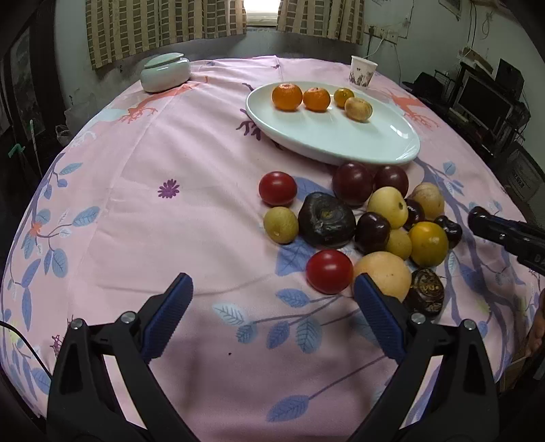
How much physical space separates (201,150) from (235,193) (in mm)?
88

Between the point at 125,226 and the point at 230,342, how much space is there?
0.14m

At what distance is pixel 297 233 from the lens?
16.1 cm

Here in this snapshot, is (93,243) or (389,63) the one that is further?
(389,63)

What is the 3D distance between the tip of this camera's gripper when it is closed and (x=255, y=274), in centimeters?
2.0

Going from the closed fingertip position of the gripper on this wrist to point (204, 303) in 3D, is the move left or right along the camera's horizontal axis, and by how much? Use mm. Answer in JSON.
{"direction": "left", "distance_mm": 47}

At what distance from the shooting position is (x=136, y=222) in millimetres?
168

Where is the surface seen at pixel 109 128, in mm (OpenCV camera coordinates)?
(-313, -168, 285)

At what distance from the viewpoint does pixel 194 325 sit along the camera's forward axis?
4.75 inches

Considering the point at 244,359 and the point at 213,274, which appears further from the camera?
the point at 213,274

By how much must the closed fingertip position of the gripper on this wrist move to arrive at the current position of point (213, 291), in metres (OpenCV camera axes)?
(-0.041, 0.019, 0.006)

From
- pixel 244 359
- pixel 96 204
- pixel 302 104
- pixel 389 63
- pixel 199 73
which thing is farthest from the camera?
pixel 389 63

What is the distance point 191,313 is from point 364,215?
0.15 m

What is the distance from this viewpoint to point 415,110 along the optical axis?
1.234ft

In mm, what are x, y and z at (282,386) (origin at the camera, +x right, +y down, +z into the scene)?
(6, 105, 97)

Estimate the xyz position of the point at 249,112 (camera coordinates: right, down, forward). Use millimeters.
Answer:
(-27, -124, 228)

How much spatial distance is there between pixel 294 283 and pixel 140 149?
0.26m

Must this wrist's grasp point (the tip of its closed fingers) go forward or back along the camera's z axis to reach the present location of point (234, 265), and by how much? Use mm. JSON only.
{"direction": "forward", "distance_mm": 19}

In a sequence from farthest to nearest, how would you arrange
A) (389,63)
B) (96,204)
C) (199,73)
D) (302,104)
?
(389,63) → (199,73) → (302,104) → (96,204)

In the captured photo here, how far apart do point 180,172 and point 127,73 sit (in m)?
1.25

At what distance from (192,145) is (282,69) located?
42.4cm

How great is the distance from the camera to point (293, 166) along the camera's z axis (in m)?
0.22

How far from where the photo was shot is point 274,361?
4.29 inches

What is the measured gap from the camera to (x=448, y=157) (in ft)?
0.87

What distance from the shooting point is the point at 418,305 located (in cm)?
11.6

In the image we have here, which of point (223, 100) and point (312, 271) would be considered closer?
point (312, 271)

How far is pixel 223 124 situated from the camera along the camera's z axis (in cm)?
27.5
